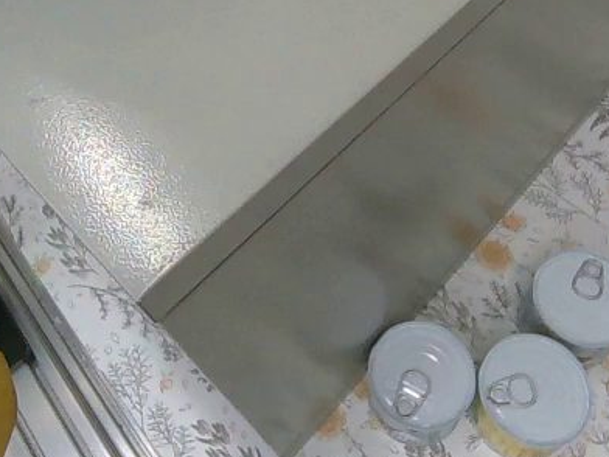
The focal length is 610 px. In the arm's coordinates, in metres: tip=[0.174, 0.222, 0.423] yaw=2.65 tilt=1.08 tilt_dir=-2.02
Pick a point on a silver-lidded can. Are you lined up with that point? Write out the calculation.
Silver-lidded can: pixel (580, 303)
Where the gripper would land if lowered straight down: (336, 449)
Offset right in the image ≈ 0.170 m
Offset up in the image ≈ 0.141 m
Image right, in the arm's axes = (cos(yaw), sin(yaw)) = (cos(2.65), sin(2.65)) = (-0.882, 0.472)
Image up, in the arm's axes = (-sin(yaw), cos(yaw)) = (-0.472, -0.882)
Move = offset right · image right + offset up · image up = 0.170 · (-0.882, 0.472) + 0.141 · (-0.472, -0.882) = (-0.216, -0.044) m
Goal = tip + move = (0.174, 0.222) + (-0.216, -0.044) = (-0.042, 0.178) m
Length of the move = √((-0.216)² + (-0.044)²) = 0.220 m
Lined up (within 0.02 m)? 0.220 ≥ 0.02, so no
